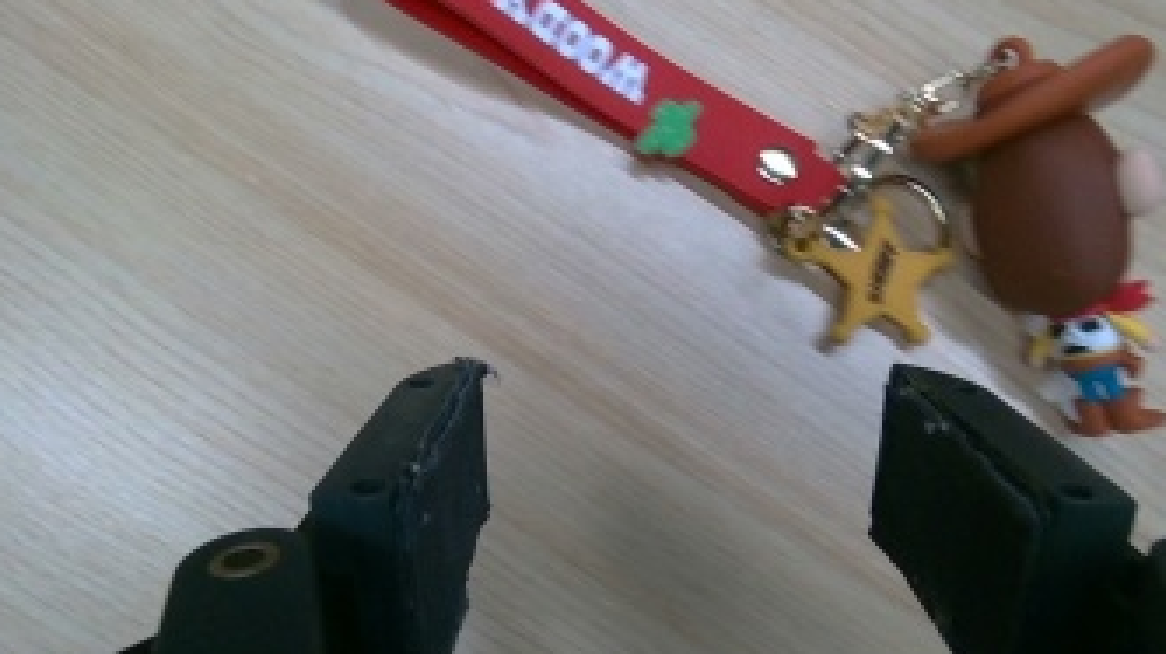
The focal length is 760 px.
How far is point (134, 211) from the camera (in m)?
0.143
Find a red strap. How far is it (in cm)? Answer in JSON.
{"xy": [509, 15], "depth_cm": 14.2}
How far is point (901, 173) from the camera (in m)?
0.155
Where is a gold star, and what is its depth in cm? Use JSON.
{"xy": [880, 271], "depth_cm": 14.8}
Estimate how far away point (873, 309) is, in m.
0.146
